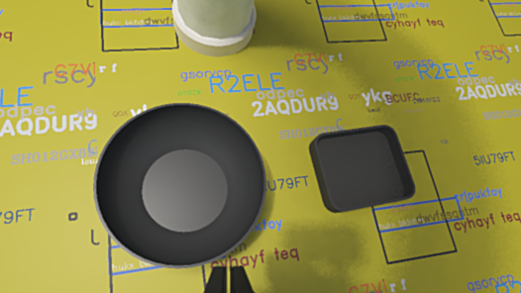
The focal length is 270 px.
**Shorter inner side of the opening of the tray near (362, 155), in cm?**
7.4 centimeters

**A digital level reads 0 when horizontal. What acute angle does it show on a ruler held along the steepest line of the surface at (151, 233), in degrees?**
40 deg

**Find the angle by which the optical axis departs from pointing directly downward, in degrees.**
24 deg

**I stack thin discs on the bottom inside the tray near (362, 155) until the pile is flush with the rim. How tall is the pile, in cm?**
1.3 centimeters

